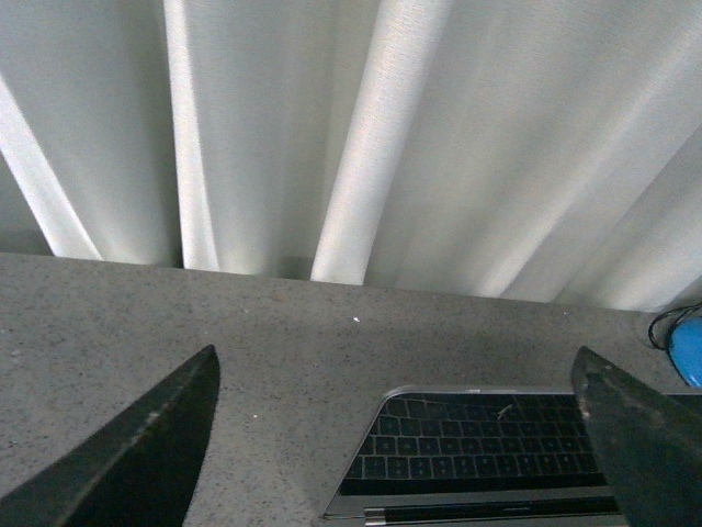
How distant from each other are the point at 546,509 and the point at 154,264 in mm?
421

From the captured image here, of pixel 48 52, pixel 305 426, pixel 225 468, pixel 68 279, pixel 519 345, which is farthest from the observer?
pixel 519 345

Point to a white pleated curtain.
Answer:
(362, 132)

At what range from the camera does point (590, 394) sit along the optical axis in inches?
3.58

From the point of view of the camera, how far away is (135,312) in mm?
400

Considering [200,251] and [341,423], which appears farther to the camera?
[200,251]

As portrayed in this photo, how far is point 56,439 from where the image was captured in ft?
1.03

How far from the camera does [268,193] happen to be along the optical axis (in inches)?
15.45

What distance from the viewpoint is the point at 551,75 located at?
1.119 feet

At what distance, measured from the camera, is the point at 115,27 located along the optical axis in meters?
0.29

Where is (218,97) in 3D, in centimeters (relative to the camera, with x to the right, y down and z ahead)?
(-9.0, -11.8, 29.7)

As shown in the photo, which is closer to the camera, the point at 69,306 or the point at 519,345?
the point at 69,306

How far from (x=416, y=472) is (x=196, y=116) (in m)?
0.31

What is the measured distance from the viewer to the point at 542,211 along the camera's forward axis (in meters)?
0.42

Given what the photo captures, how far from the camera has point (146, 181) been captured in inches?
15.14

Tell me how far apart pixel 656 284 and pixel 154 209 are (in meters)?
0.55

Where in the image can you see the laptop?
(483, 450)

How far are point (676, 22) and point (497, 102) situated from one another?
121 mm

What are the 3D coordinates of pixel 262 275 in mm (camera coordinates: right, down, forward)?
(-94, 5, 466)
